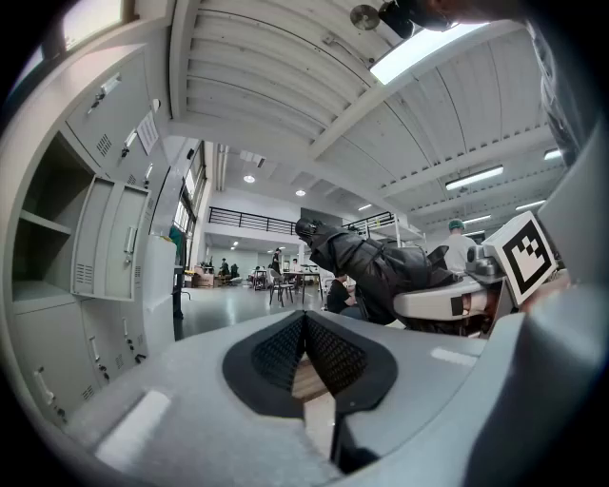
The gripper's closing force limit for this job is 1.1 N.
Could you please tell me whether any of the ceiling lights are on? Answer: Yes, some of the ceiling lights are on.
What's the depth of the spot at (228, 304) in this frame, in feet? Answer: 8.9 feet
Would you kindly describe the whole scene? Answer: This is a wide, fisheye view of a large indoor room with a pale beamed ceiling. Grey lockers stand on the left, while people, chairs and a railed upper level can be seen further back. A gripper with dark, textured pads is in the foreground, and something in shiny black material and a black-and-white marker are on the right.
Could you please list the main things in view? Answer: Lockers, gripper, black-and-white marker, people, chairs, ceiling lights
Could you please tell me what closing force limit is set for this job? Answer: 1.1 N
